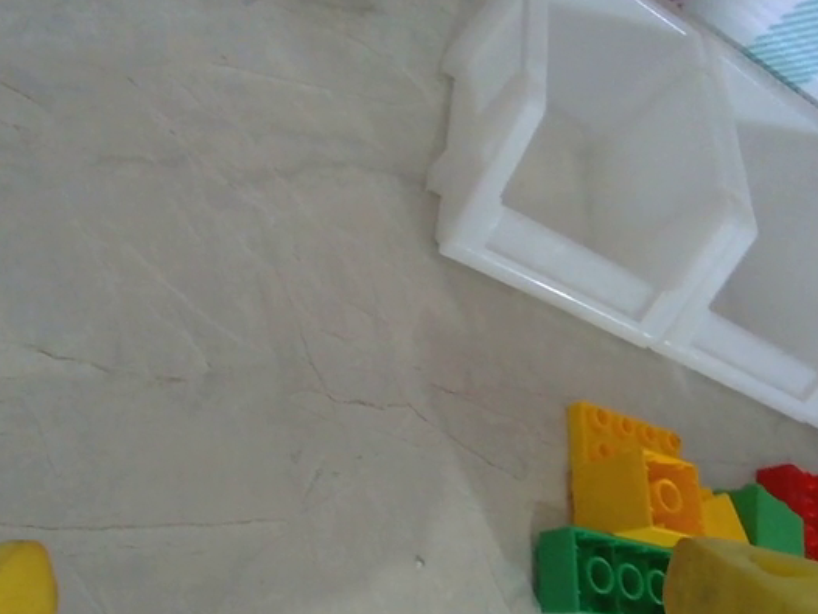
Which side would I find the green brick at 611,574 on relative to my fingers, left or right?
Right

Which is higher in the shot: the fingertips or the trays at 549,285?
The trays at 549,285

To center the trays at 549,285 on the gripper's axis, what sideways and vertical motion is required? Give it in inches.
3.4 inches to the right, then 0.9 inches down

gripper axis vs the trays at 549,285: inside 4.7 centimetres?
No

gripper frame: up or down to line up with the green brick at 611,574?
Down

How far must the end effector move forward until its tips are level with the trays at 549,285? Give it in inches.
7.2 inches

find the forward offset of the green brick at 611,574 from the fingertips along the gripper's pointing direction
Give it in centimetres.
10.4 centimetres

